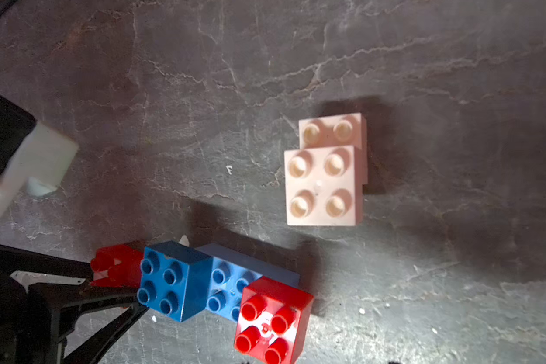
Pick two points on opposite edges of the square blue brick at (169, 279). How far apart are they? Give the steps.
Real size ≈ 3.5 cm
Endpoints: (142, 274), (208, 288)
Apparent size = √((208 − 142)² + (288 − 274)²) = 67 px
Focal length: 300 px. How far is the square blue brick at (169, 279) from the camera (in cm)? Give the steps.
Distance = focal length × real size ÷ apparent size = 300 × 3.5 ÷ 67 = 15.7 cm
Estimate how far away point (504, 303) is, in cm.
14.3
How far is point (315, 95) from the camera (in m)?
0.164
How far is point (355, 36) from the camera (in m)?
0.154
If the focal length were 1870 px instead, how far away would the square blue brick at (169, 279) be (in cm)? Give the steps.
Distance = focal length × real size ÷ apparent size = 1870 × 3.5 ÷ 67 = 97.7 cm
